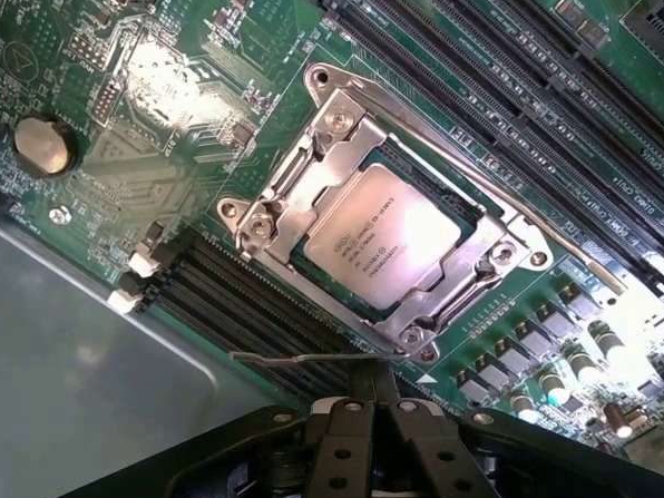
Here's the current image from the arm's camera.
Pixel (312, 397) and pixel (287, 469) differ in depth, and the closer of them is pixel (287, 469).
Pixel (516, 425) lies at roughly 100 millimeters from the camera.
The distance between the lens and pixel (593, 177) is 134 millimeters.
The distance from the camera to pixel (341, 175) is 140 millimeters.
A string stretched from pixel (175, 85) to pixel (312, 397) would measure 132 millimeters.
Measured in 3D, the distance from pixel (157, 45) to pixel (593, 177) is 142 millimeters.
